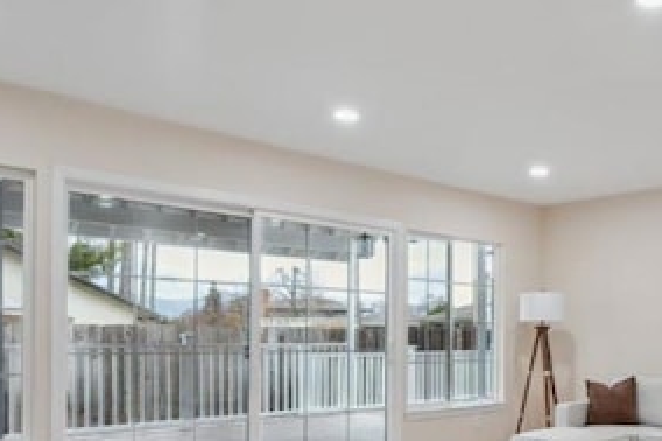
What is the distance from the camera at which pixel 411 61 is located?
366 cm

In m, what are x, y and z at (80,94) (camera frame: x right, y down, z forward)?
(-1.36, -0.68, 4.52)

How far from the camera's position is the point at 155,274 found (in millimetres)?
4849

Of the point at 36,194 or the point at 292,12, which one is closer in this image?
the point at 292,12

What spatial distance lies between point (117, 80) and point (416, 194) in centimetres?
266

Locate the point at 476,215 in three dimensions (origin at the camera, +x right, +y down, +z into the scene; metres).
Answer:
(1.38, -0.04, 6.47)

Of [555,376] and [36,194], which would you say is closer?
[36,194]

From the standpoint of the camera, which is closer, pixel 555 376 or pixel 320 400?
pixel 320 400

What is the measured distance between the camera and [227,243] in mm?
5119

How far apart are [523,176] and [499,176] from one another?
20 centimetres

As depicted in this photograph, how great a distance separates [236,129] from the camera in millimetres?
5022

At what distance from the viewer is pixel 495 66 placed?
3607 millimetres

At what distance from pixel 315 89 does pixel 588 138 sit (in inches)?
75.6

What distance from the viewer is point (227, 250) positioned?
16.8 feet

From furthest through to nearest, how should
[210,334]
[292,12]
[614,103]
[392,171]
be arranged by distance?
[392,171] > [210,334] > [614,103] > [292,12]

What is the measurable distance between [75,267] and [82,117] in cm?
88

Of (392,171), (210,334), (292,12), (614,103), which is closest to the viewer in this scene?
(292,12)

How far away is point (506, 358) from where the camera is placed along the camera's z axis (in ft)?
21.4

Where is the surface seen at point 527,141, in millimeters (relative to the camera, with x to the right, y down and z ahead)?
(1386, -554, 4827)

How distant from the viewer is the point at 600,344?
20.5ft

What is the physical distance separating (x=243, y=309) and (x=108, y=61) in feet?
6.08

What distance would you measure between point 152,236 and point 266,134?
1016 mm

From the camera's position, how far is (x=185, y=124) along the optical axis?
4.98m
